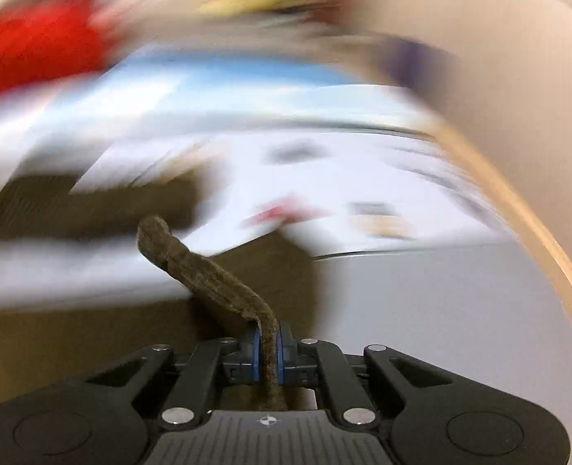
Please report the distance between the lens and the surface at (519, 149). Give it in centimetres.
About 75.4 cm from the camera.
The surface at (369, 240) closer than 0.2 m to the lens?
nope
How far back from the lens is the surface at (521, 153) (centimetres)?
Roughly 74.9 cm.
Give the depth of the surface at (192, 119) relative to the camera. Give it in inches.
Close to 21.3 in.
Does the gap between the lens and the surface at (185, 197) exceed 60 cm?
nope
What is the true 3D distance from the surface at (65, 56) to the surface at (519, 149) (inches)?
That's roughly 51.8 in.
